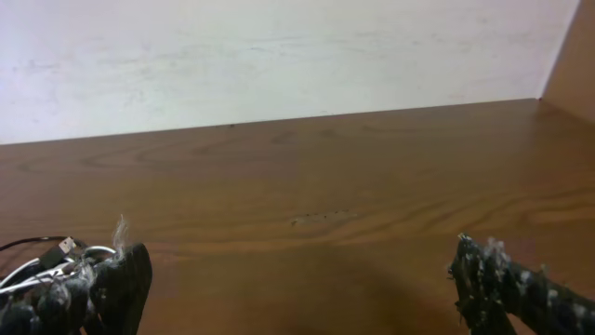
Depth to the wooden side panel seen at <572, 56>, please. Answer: 56.3cm.
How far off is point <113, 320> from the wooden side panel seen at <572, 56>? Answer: 78.7cm.
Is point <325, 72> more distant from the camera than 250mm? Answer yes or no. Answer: Yes.
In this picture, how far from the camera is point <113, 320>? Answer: 8.1cm.
